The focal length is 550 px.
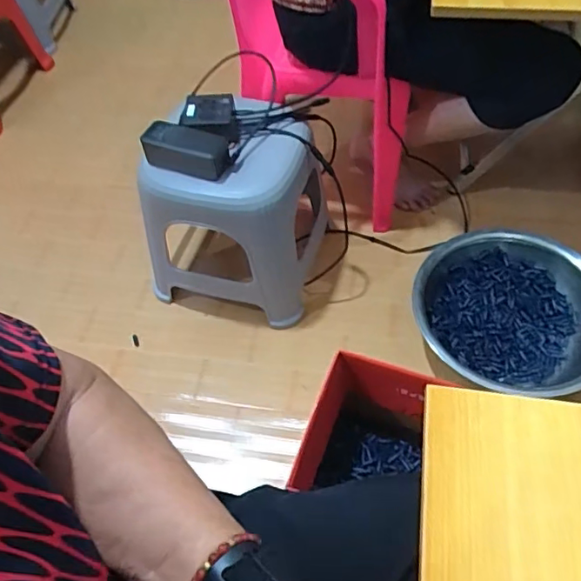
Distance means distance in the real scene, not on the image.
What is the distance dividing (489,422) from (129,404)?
25.8cm

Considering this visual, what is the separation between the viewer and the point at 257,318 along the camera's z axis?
108.9 centimetres

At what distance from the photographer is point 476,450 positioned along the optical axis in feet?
1.282

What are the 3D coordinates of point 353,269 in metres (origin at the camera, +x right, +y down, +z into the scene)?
(0.128, -0.043, 1.115)

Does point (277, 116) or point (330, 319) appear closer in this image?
point (277, 116)

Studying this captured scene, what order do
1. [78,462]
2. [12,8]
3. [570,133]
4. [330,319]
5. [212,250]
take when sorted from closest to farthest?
[78,462] → [330,319] → [212,250] → [570,133] → [12,8]

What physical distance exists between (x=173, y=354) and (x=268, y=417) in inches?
8.58

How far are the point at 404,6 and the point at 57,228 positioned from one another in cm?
90.1

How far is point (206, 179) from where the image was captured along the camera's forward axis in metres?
0.851

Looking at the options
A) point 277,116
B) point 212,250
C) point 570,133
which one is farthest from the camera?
point 570,133

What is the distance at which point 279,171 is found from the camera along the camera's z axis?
870 mm

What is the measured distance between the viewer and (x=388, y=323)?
3.329 feet

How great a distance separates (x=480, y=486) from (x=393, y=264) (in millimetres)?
775

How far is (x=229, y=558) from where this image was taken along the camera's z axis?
11.43 inches

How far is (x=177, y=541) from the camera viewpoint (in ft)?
0.986

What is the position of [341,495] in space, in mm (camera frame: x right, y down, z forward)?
(44, 175, 470)

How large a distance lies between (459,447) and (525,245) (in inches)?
28.80

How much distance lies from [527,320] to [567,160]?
20.27 inches

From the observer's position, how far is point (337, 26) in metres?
0.908

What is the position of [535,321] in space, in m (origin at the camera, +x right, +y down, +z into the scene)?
(0.451, 0.057, 1.013)

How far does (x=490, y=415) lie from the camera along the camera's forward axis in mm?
407

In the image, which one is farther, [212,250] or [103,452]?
[212,250]
